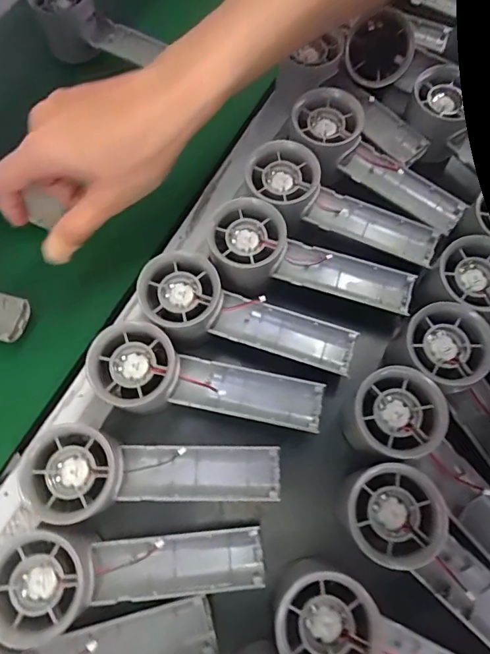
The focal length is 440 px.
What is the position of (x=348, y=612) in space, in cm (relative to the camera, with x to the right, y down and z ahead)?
(5.8, 16.0, 24.8)

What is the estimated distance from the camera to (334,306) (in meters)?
0.35

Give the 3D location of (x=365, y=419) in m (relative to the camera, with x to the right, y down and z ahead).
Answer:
(0.078, 0.060, 0.284)

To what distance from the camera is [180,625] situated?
0.896 feet

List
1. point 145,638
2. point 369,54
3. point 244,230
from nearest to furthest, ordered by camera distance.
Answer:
point 145,638 → point 244,230 → point 369,54

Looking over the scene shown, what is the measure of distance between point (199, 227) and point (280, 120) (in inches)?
5.30

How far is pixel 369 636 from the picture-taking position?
246mm

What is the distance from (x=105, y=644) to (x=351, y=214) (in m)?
0.34

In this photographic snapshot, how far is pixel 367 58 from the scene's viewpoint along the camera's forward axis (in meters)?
0.38

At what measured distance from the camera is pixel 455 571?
10.90 inches

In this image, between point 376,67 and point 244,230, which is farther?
point 376,67

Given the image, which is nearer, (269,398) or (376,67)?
(269,398)

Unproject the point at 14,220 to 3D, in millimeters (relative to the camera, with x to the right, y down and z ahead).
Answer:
(-157, -73, 302)

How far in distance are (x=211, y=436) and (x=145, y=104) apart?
0.735ft

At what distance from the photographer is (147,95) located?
24.6 cm

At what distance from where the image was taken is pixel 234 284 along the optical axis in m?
0.34

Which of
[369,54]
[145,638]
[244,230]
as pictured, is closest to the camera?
[145,638]

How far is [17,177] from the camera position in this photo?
26.4cm

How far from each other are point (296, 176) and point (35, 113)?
186mm

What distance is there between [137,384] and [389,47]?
34.8 cm

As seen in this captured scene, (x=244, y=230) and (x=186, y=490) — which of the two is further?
(x=244, y=230)

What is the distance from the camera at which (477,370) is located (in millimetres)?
288

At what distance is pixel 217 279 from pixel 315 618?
218 mm
